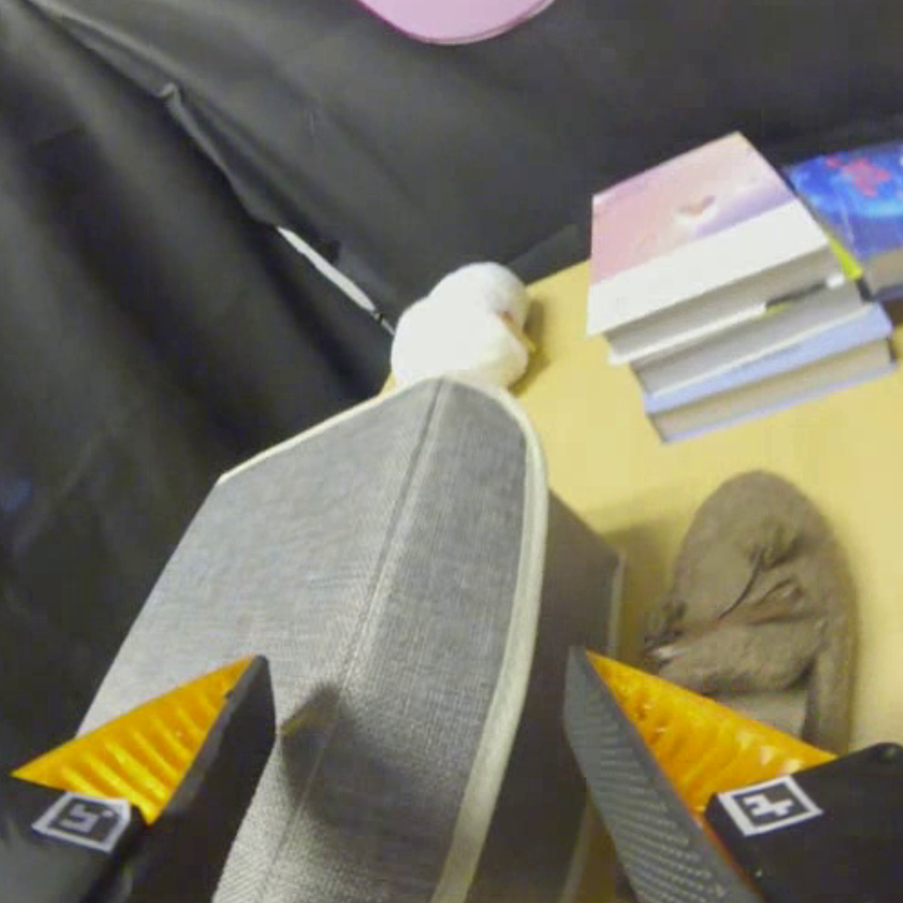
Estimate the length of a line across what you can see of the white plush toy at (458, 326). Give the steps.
Physical size ≈ 11.4 cm
Edge pixels: (395, 326), (521, 326)
Size in the image = 521 - 395 = 126 px
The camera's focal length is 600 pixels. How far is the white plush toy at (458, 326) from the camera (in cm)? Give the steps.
Depth = focal length * physical size / size in the image = 600 * 11.4 / 126 = 54.3 cm
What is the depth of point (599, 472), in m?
0.405
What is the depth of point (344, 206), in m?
0.804
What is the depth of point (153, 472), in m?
0.641
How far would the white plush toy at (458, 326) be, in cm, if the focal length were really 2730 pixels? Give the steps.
Depth = focal length * physical size / size in the image = 2730 * 11.4 / 126 = 247.0 cm
